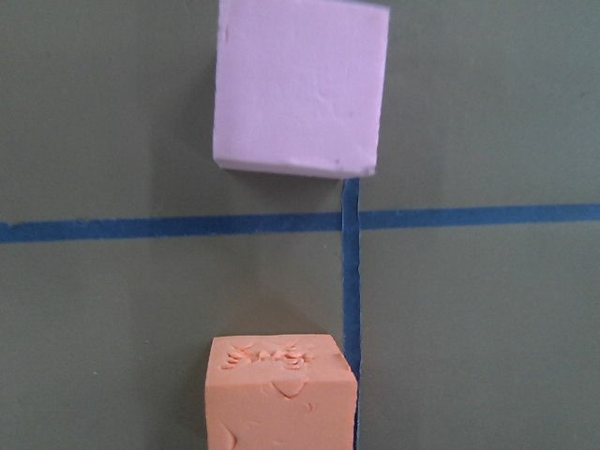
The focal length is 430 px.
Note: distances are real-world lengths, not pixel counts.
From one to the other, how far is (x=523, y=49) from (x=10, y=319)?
352 mm

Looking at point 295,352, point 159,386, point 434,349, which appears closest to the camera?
point 295,352

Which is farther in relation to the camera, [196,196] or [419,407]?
[419,407]

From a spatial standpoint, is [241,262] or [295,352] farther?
[241,262]

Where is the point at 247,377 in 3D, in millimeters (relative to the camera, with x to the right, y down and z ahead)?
(-25, 71, 206)

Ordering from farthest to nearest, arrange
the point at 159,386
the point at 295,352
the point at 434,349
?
the point at 434,349 > the point at 159,386 > the point at 295,352

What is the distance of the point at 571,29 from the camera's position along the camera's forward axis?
0.284 meters

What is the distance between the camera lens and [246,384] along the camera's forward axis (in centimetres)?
20.0

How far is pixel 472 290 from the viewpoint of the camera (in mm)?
280

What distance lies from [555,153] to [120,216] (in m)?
0.278

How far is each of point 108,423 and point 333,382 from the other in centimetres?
14.5

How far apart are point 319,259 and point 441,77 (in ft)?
0.452

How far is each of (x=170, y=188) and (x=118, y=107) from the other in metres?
0.054

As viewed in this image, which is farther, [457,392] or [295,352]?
[457,392]

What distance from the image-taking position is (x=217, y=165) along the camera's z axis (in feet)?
0.838

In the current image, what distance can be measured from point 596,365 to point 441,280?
12.9 cm

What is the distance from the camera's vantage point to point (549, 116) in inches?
11.23

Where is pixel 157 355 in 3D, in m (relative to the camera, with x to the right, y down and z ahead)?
(-0.084, 0.076, 0.257)

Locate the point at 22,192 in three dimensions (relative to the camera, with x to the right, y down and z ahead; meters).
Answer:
(-0.156, -0.019, 0.244)

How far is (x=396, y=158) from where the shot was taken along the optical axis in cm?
27.1

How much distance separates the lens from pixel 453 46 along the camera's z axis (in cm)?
27.4

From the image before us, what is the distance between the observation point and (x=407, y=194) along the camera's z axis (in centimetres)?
27.3

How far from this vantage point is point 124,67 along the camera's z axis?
0.813 feet
